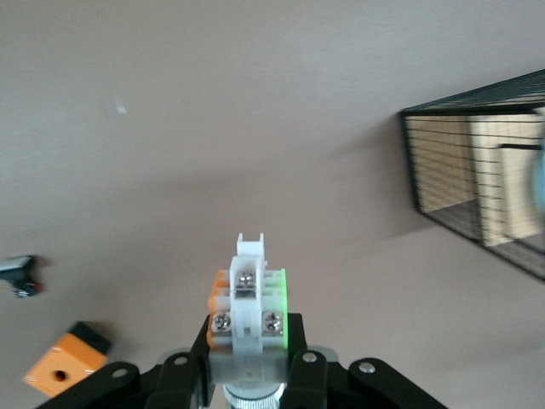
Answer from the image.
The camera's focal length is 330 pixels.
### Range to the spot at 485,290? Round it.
about 57cm

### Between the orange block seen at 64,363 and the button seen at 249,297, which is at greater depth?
the orange block

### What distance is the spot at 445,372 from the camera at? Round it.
about 61cm

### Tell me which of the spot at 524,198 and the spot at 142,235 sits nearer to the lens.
the spot at 524,198

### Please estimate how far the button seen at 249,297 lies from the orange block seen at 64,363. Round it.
about 50cm

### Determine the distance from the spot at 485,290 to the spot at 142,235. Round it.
about 58cm

